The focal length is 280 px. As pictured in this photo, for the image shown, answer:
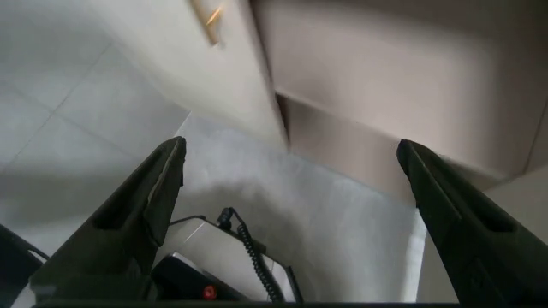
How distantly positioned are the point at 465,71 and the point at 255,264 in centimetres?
58.6

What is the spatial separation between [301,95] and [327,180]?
16.00 inches

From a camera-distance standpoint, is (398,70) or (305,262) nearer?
(398,70)

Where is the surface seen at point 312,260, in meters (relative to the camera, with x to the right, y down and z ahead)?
(0.106, 0.293, 0.778)

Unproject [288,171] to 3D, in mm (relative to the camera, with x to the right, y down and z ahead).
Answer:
(47, 54, 868)

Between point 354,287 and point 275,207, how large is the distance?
0.30 meters

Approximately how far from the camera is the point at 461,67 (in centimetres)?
43.4

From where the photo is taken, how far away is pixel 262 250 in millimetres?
777

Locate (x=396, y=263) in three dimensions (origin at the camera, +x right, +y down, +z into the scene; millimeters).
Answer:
(312, 277, 715)

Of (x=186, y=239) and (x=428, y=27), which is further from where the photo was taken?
(x=186, y=239)

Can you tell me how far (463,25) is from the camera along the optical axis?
0.44 meters

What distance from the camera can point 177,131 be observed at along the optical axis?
95.3cm

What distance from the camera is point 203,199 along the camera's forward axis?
0.93m

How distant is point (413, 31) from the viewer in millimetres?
459

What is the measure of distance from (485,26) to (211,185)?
788 mm

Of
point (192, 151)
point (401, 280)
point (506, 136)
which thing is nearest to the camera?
point (506, 136)

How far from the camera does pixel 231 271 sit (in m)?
0.70

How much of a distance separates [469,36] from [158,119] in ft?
2.57

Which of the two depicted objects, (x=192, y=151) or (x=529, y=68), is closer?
(x=529, y=68)

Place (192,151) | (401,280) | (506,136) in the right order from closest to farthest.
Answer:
(506,136) → (401,280) → (192,151)

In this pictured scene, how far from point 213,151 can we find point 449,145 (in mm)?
709

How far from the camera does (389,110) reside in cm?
44.1

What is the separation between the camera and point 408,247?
718 millimetres
